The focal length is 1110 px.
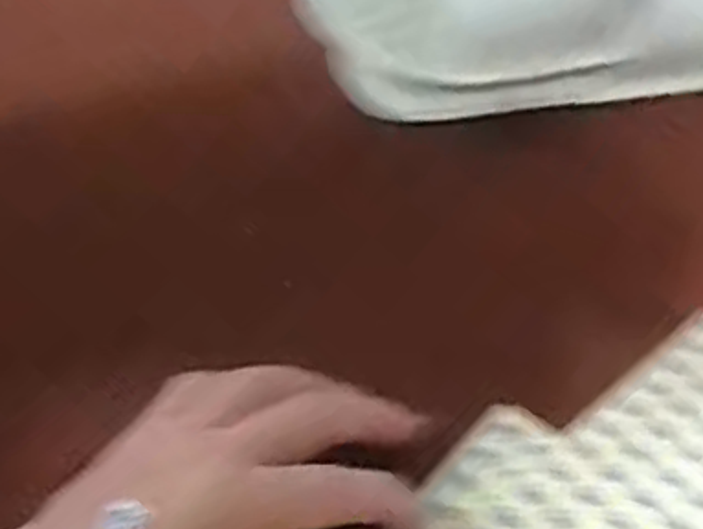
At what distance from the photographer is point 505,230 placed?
0.511 meters

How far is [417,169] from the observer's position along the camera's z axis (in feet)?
1.683

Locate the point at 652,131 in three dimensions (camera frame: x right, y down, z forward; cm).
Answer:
(14.1, -6.2, 52.5)

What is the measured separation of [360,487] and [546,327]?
0.165 m

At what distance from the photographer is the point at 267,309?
1.649ft

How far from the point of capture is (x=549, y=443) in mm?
396

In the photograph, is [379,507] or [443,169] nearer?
[379,507]

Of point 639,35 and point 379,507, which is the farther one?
point 639,35

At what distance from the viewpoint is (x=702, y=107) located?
53.3cm

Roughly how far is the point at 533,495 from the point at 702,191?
0.198 metres

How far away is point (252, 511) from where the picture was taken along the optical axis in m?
0.340

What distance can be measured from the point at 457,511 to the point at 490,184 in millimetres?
189

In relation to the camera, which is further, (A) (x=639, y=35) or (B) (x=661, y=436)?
(A) (x=639, y=35)

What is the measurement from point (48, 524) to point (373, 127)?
24.5 centimetres

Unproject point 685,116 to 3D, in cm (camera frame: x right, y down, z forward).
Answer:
(15.8, -6.9, 53.1)

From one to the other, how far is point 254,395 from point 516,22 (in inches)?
8.77

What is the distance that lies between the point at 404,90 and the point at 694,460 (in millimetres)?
207

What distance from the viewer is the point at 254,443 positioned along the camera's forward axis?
0.350 metres

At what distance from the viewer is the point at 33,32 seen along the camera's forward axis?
62.3cm

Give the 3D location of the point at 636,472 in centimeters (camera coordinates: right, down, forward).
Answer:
(10.1, 7.4, 38.7)

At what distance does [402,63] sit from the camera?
0.494m
